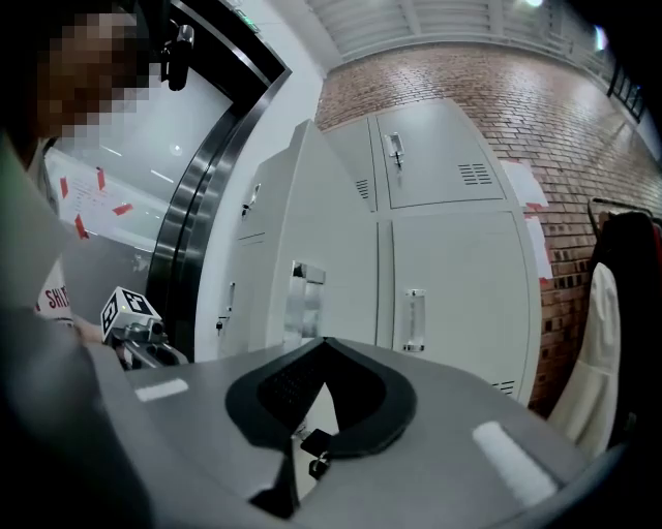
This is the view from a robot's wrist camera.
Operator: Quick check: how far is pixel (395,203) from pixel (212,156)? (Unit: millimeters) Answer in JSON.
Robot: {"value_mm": 835}
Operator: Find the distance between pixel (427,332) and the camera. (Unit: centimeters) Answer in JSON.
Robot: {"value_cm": 23.3}
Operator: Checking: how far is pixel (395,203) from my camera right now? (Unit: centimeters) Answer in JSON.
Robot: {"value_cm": 32.4}
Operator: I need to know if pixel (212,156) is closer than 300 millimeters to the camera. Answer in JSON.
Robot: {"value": false}
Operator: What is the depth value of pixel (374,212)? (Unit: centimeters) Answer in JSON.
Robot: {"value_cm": 34.3}
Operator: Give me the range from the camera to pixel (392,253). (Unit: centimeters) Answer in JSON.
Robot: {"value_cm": 30.2}
